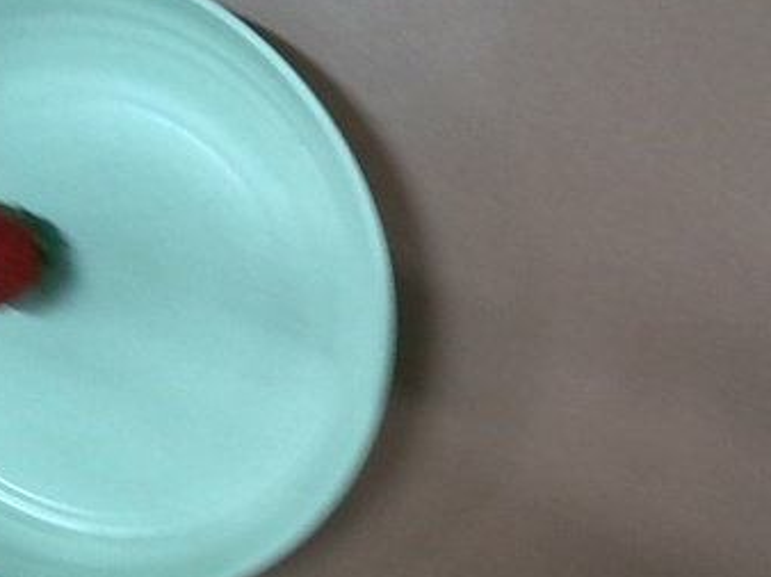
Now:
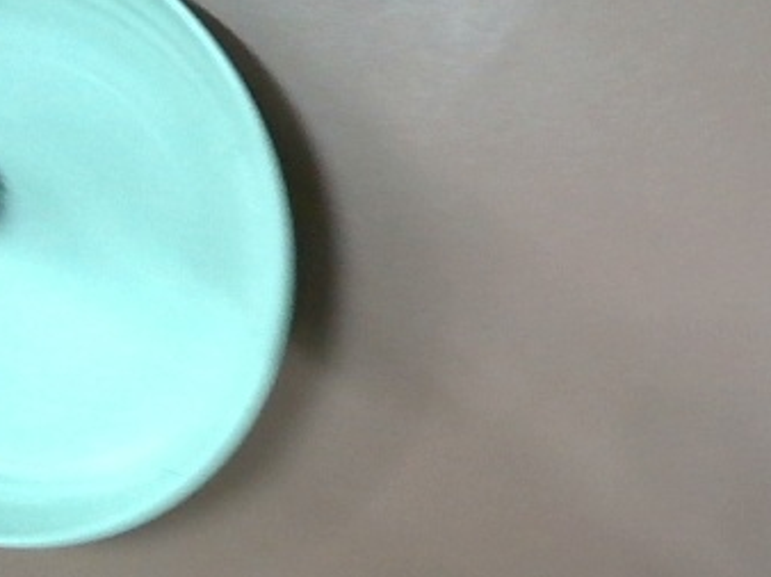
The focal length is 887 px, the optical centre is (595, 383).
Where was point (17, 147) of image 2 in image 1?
[77, 203]
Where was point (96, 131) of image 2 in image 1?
[156, 169]
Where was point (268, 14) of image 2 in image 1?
[308, 13]
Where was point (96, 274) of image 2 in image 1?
[183, 317]
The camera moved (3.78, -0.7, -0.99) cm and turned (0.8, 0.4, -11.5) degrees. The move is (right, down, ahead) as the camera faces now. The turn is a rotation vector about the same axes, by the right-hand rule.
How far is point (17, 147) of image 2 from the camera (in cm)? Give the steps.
Same point in image 1: (77, 203)
Lens distortion: too large to triangulate
Depth ~ 28.2 cm
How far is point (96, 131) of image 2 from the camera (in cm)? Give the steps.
Same point in image 1: (156, 169)
Lens distortion: small
Without the rotation = (156, 169) rotated by (-0.8, -0.4, 11.5) degrees = (200, 98)
Shift in x = 200 - 96 = 104 px
Pixels from centre = 200 - 595 = -395 px
Depth = (focal length * move right - pixels from centre * move ahead) / shift = (887 * 3.78 - (-395) * (-0.99)) / 104 = (3352.86 - 391.05) / 104 = 2961.81 / 104 = 28.5 cm
